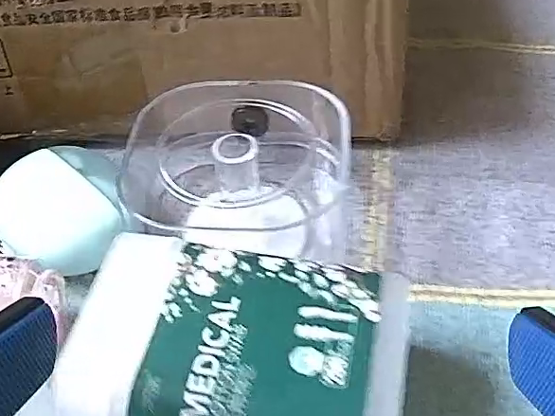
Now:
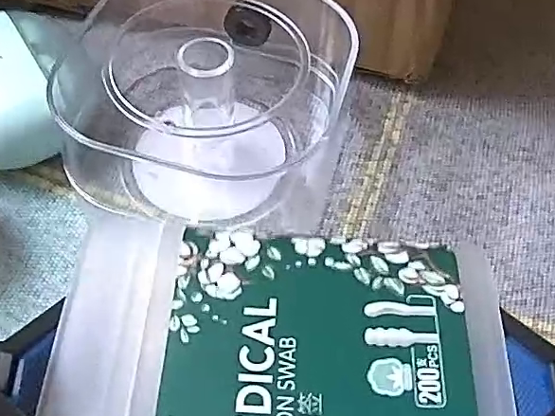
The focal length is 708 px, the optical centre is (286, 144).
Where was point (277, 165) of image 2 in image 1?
[298, 221]
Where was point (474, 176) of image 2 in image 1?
[454, 199]
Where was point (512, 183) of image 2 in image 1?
[485, 197]
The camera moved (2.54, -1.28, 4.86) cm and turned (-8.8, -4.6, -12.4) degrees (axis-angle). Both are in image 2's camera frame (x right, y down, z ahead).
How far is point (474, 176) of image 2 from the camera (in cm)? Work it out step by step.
In image 1: (454, 199)
Lens distortion: too large to triangulate
Estimated depth ≈ 20.3 cm
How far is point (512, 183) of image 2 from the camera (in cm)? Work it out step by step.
In image 1: (485, 197)
Lens distortion: too large to triangulate
Estimated depth ≈ 20.2 cm
